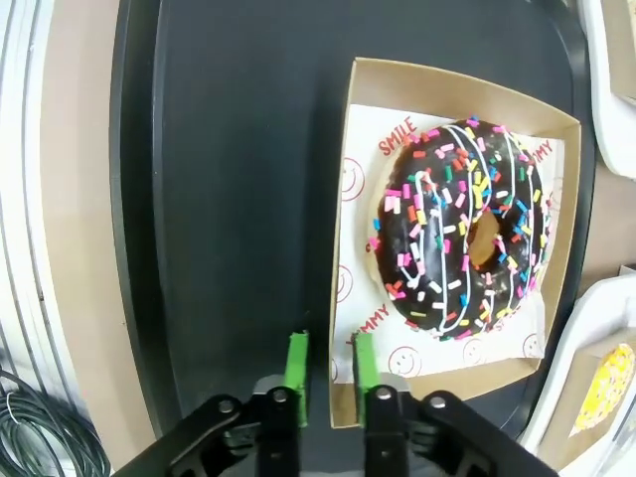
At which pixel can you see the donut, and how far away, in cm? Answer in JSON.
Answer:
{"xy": [459, 227], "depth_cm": 11.8}

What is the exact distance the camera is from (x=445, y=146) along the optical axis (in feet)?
0.37

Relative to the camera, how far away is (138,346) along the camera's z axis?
0.13m

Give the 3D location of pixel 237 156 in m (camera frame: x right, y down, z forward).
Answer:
(-0.026, -0.033, 0.122)

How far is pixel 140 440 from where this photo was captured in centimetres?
13.9

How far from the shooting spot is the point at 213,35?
108mm

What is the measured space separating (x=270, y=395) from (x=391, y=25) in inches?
5.39

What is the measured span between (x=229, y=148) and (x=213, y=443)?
0.09 metres

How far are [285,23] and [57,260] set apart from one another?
0.12 metres

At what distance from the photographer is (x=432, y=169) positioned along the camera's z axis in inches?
4.39

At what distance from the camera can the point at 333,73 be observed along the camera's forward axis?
12.1cm

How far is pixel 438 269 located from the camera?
4.70 inches

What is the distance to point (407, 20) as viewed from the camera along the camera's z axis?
0.12m

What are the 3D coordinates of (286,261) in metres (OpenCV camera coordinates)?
(-0.010, 0.004, 0.136)

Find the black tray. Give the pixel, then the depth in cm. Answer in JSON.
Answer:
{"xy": [229, 200], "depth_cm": 12.6}

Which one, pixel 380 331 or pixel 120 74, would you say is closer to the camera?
pixel 120 74

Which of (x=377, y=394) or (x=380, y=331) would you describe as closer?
(x=377, y=394)

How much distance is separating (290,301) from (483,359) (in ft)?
0.33
